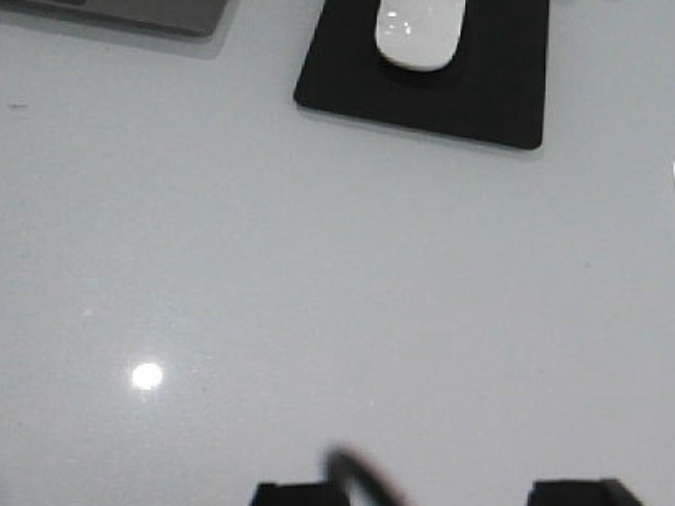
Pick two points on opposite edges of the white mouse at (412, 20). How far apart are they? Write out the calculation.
Physical size ≈ 5.8 cm
Endpoints: (377, 15), (461, 28)
Apparent size = sqrt((461 - 377)^2 + (28 - 15)^2) = 85 px
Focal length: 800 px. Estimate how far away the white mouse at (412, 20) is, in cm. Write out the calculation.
Distance from the camera = focal length * physical size / apparent size = 800 * 5.8 / 85 = 54.6 cm
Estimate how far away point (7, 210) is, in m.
0.437
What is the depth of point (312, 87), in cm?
53.0
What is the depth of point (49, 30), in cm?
52.8
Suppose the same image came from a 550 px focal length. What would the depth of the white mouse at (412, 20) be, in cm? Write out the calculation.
Distance from the camera = focal length * physical size / apparent size = 550 * 5.8 / 85 = 37.5 cm
